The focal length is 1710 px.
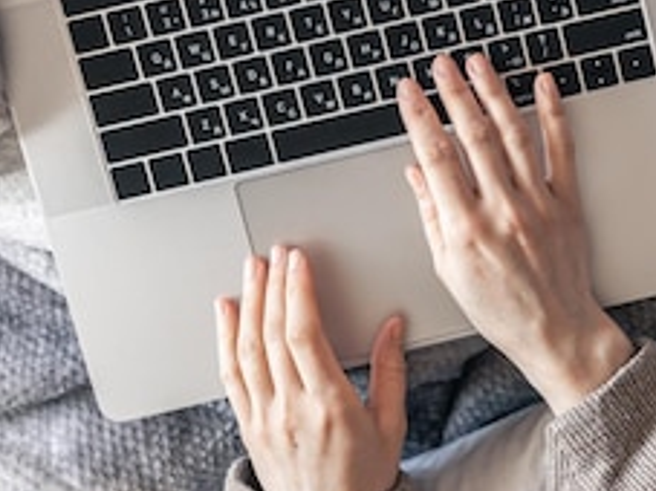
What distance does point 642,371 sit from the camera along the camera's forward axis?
94 cm

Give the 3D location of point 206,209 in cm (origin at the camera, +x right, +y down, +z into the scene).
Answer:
(-7, -2, 96)

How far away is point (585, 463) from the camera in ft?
3.07

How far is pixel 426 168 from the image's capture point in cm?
93

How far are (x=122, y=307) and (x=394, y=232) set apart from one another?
161mm

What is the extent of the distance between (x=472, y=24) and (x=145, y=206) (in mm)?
208

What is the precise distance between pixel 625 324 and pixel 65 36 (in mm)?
367

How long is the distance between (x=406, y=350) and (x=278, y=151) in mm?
141

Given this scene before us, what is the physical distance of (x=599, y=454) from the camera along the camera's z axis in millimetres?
934

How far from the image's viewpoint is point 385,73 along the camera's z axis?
0.94 meters

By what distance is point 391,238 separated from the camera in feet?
3.16

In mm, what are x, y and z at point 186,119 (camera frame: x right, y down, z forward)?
(-77, -69, 951)

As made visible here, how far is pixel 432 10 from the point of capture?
932mm

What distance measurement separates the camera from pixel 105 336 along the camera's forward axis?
0.99m

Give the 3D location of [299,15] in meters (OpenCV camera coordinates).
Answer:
(-0.02, -0.13, 0.94)

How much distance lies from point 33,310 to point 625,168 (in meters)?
0.38

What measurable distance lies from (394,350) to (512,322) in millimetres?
73

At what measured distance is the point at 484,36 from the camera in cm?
94
